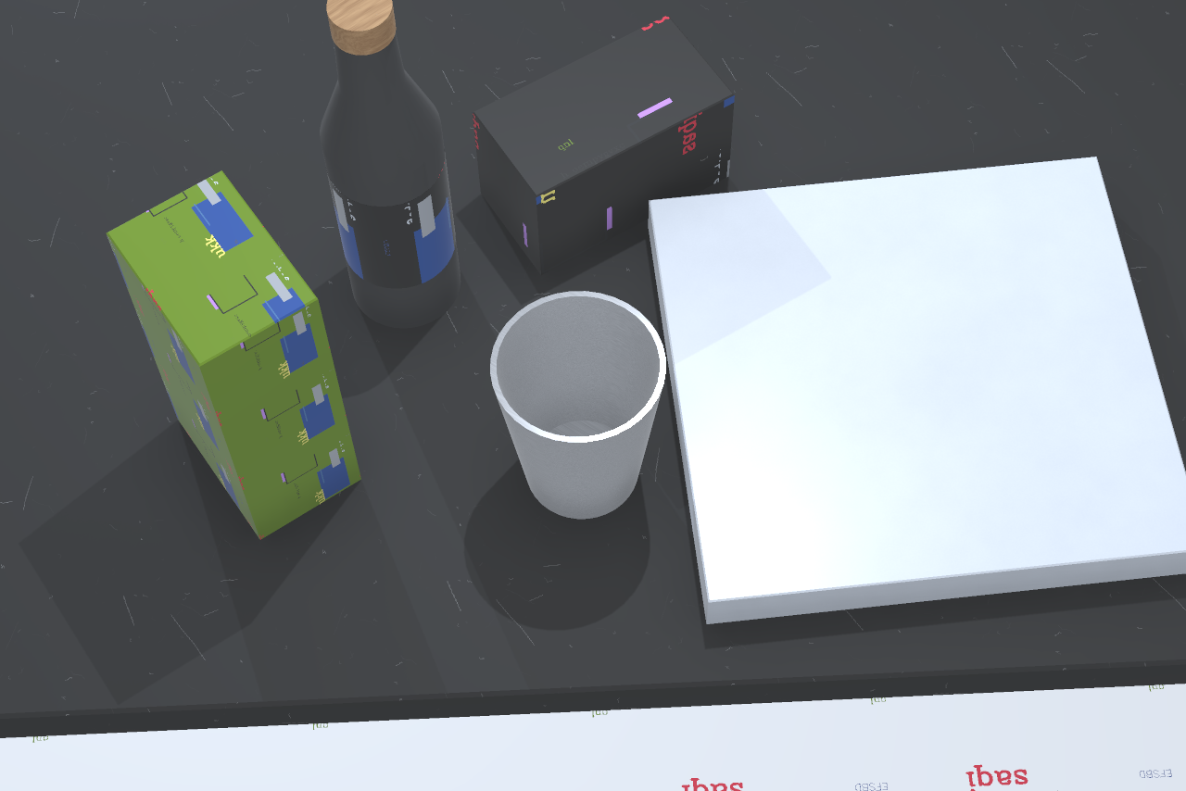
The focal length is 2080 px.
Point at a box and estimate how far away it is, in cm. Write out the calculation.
Location: (914, 391)
Edge pixels: (675, 412), (1153, 361)
Apparent span = √((1153 - 675)² + (412 - 361)²) = 481 px
True span ≈ 25.0 cm
Depth = focal length × true span / apparent span = 2080 × 25.0 / 481 = 108.1 cm
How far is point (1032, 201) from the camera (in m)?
1.133
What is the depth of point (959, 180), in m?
1.140
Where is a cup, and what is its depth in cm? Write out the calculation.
Location: (576, 393)
Edge pixels: (509, 429), (666, 372)
Apparent span = √((666 - 509)² + (429 - 372)²) = 167 px
True span ≈ 7.9 cm
Depth = focal length × true span / apparent span = 2080 × 7.9 / 167 = 98.4 cm
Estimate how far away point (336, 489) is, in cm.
107.7
